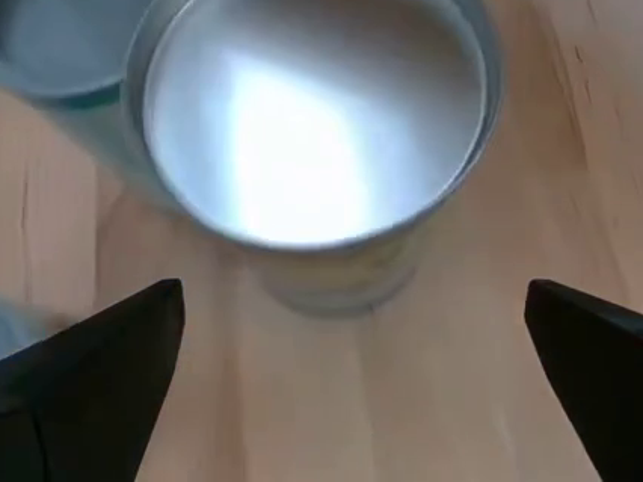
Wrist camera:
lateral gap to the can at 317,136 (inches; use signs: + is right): -0.4
